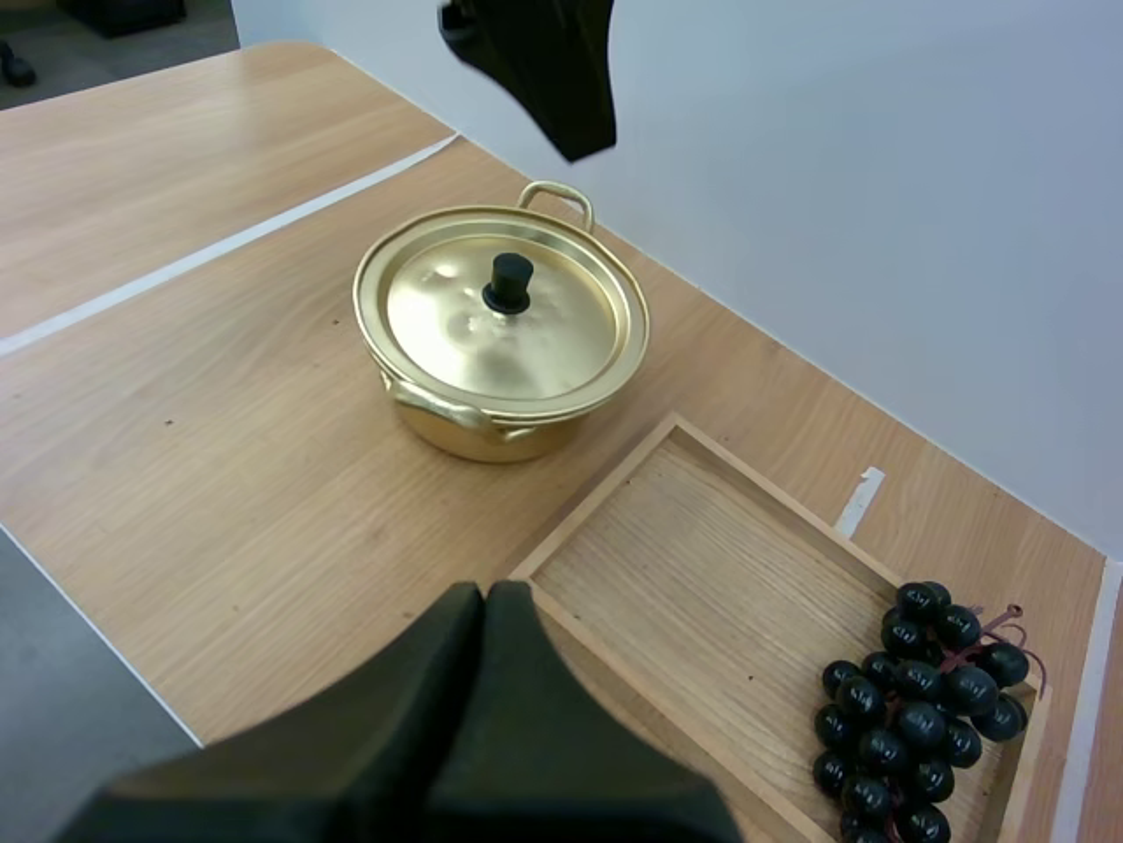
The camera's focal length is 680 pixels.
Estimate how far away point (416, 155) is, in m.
0.582
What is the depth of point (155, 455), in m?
0.369
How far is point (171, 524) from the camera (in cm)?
34.7
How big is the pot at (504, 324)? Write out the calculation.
True span: about 16.6 cm
Edge pixels: (456, 207), (558, 446)
Span in pixels = sqrt((558 - 456)^2 + (446 - 207)^2) = 260 px
